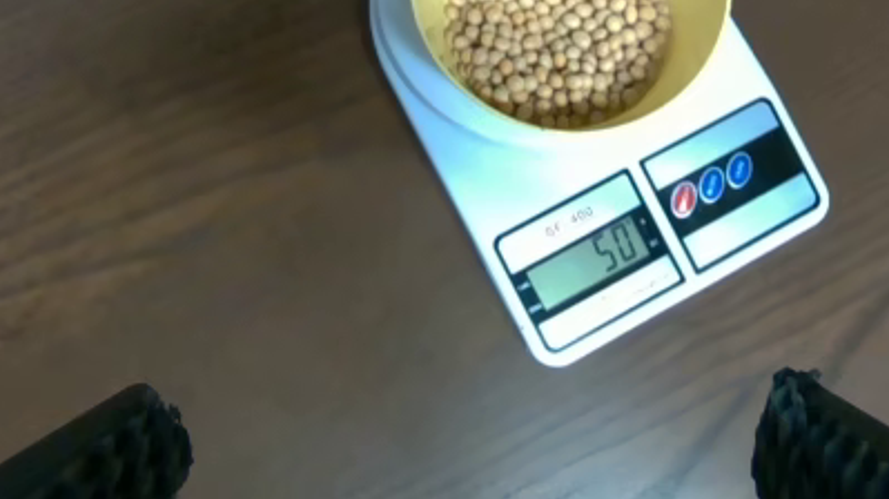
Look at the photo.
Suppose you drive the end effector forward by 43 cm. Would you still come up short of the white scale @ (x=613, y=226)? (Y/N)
N
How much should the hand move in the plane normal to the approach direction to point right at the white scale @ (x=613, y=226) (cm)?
Right: 6.1 cm, down: 8.7 cm
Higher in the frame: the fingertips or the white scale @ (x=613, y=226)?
The white scale @ (x=613, y=226)
